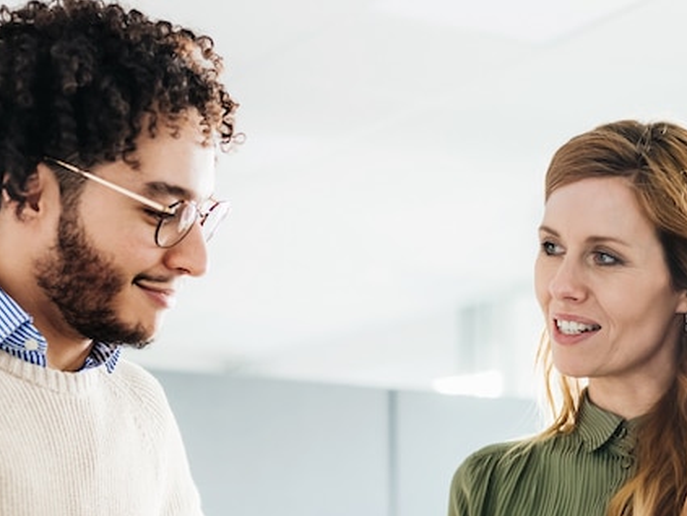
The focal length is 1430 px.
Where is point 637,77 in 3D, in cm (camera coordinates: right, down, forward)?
(88, -54, 442)

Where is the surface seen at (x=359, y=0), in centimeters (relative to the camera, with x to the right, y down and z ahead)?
(4, -67, 382)

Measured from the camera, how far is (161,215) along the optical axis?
128cm

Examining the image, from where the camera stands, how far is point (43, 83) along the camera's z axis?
1302 millimetres

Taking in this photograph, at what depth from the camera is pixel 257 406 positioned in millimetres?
3880

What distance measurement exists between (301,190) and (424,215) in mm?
639

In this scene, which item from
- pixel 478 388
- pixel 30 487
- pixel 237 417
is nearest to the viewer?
pixel 30 487

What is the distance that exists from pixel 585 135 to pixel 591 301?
0.18 metres

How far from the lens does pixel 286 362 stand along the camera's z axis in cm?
976

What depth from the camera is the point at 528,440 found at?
4.73 feet

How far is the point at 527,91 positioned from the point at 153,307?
3.41 metres

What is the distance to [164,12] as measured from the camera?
386cm

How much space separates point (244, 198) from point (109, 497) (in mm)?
4639

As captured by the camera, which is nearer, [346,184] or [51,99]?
[51,99]

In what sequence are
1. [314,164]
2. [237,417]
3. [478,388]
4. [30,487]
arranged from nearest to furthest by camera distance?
[30,487] → [237,417] → [314,164] → [478,388]

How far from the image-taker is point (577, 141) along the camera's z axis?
1.44 meters

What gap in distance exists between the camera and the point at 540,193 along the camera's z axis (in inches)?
225

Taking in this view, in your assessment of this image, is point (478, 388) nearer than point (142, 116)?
No

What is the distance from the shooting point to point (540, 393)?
60.2 inches

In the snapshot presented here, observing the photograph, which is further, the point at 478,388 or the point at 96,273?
the point at 478,388

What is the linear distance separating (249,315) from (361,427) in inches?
173

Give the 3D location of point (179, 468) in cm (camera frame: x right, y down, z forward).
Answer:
(-16, 21, 139)

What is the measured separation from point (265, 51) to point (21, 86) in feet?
9.66
